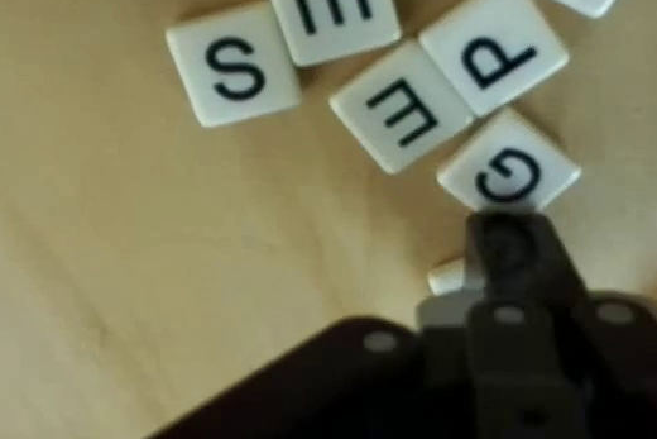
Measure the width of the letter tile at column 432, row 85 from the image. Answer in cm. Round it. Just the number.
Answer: 2
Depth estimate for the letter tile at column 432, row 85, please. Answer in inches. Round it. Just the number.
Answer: 6
